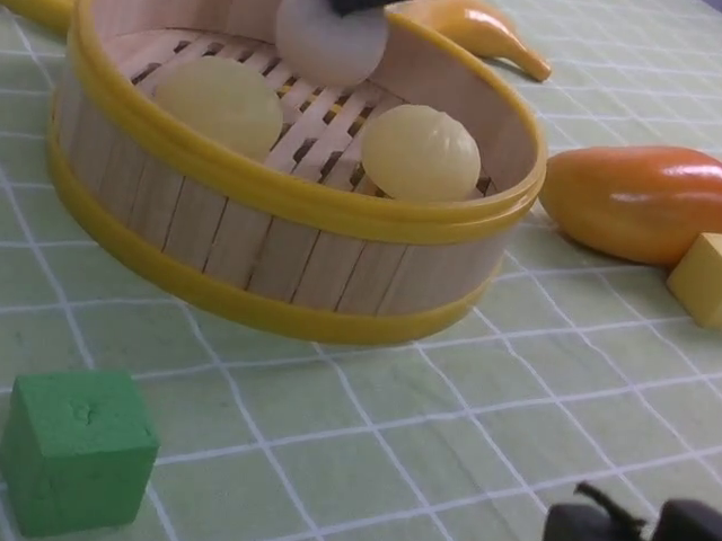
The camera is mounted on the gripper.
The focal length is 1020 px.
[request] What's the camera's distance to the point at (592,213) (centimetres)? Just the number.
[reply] 52.3
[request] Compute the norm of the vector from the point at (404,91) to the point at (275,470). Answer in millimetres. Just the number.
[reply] 266
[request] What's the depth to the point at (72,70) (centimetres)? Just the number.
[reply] 40.2
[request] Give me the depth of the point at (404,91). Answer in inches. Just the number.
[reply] 21.3
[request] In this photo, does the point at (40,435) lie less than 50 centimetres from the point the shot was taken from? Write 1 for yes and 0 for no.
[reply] 1
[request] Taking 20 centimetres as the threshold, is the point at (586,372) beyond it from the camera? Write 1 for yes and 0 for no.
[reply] 1
